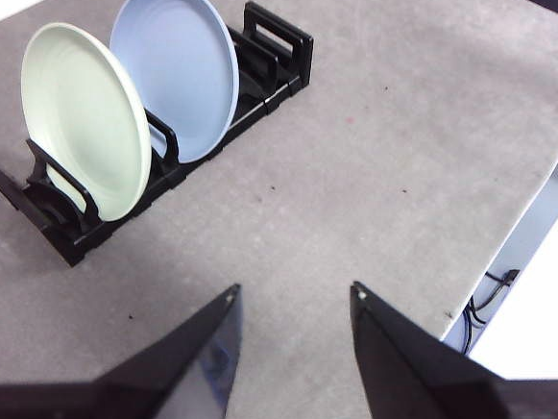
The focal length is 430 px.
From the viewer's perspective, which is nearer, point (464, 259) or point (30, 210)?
point (30, 210)

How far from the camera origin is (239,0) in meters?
0.751

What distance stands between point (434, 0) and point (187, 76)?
1.661ft

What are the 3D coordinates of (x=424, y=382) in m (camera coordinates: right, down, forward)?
(0.026, 0.031, 0.077)

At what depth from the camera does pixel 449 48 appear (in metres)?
0.699

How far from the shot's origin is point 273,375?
422 millimetres

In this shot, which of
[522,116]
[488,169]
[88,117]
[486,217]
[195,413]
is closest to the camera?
[195,413]

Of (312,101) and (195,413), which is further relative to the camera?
(312,101)

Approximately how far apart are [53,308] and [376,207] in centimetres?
37.1

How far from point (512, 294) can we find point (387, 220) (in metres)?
0.158

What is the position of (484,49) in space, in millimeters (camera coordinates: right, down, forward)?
(334, -260, 700)

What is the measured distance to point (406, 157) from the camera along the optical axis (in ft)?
1.883

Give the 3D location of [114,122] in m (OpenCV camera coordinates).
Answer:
(-0.167, -0.089, 0.453)

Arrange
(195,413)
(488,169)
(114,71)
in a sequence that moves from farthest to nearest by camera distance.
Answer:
(488,169) > (114,71) > (195,413)

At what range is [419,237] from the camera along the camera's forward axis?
509 mm

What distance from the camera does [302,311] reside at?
0.456 m

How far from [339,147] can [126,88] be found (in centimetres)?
28.7

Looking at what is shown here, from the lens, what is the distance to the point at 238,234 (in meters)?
0.505

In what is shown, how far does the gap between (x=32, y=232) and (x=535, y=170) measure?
62.5 cm

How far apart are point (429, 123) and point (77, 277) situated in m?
0.487

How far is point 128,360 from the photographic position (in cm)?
8.8

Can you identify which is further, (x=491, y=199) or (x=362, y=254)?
(x=491, y=199)

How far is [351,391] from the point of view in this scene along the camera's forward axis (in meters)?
0.417
